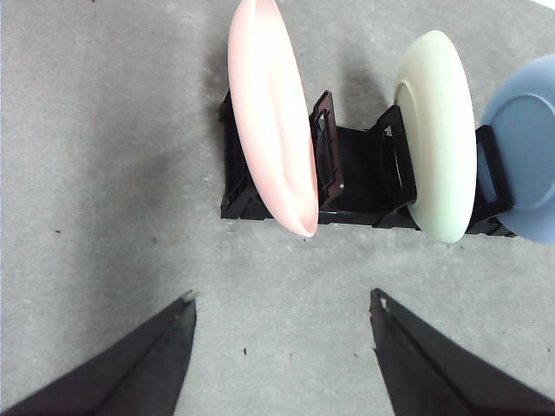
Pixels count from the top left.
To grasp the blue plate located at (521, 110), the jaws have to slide right.
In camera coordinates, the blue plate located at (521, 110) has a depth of 40.7cm.
